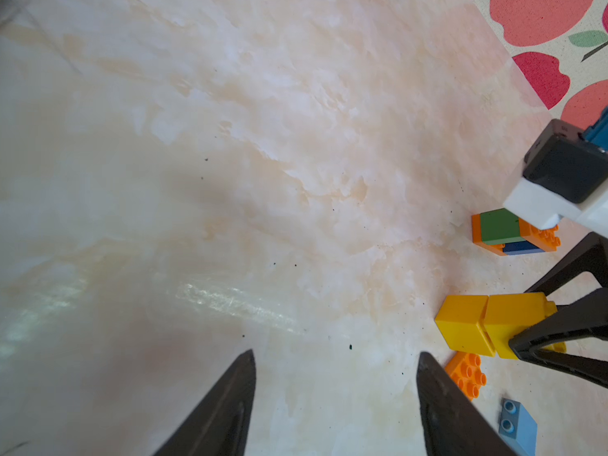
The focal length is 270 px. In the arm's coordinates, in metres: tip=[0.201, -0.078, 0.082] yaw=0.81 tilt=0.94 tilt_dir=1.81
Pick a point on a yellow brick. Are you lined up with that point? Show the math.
Yellow brick: at (460, 318)
Where the gripper would land if lowered straight down: (257, 337)
Error right in the image ≈ 0.158 m
Error up in the image ≈ 0.002 m
Image right, in the arm's axes = (cos(yaw), sin(yaw)) = (cos(0.81), sin(0.81)) = (0.689, 0.724)
Image up, in the arm's axes = (-sin(yaw), cos(yaw)) = (-0.724, 0.689)
Move = error right * image right + error up * image up = 0.158 * (0.689, 0.724) + 0.002 * (-0.724, 0.689) = (0.107, 0.116) m
Target = tip + move = (0.201, -0.078) + (0.107, 0.116) = (0.308, 0.038) m
Length of the move = sqrt(0.107^2 + 0.116^2) = 0.158 m
Lined up (within 0.02 m)? 0.158 >= 0.02, so no
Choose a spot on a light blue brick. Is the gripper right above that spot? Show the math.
Light blue brick: at (517, 423)
Where the gripper would land if lowered straight down: (257, 337)
Error right in the image ≈ 0.250 m
Error up in the image ≈ -0.089 m
Image right, in the arm's axes = (cos(yaw), sin(yaw)) = (cos(0.81), sin(0.81)) = (0.689, 0.724)
Image up, in the arm's axes = (-sin(yaw), cos(yaw)) = (-0.724, 0.689)
Move = error right * image right + error up * image up = 0.250 * (0.689, 0.724) + (-0.089) * (-0.724, 0.689) = (0.237, 0.120) m
Target = tip + move = (0.201, -0.078) + (0.237, 0.120) = (0.438, 0.042) m
Length of the move = sqrt(0.237^2 + 0.120^2) = 0.266 m
Lined up (within 0.02 m)? 0.266 >= 0.02, so no
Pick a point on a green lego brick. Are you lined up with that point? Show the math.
Green lego brick: at (498, 220)
Where the gripper would land if lowered straight down: (257, 337)
Error right in the image ≈ 0.244 m
Error up in the image ≈ 0.090 m
Image right, in the arm's axes = (cos(yaw), sin(yaw)) = (cos(0.81), sin(0.81)) = (0.689, 0.724)
Image up, in the arm's axes = (-sin(yaw), cos(yaw)) = (-0.724, 0.689)
Move = error right * image right + error up * image up = 0.244 * (0.689, 0.724) + 0.090 * (-0.724, 0.689) = (0.103, 0.239) m
Target = tip + move = (0.201, -0.078) + (0.103, 0.239) = (0.304, 0.161) m
Length of the move = sqrt(0.103^2 + 0.239^2) = 0.260 m
Lined up (within 0.02 m)? 0.260 >= 0.02, so no
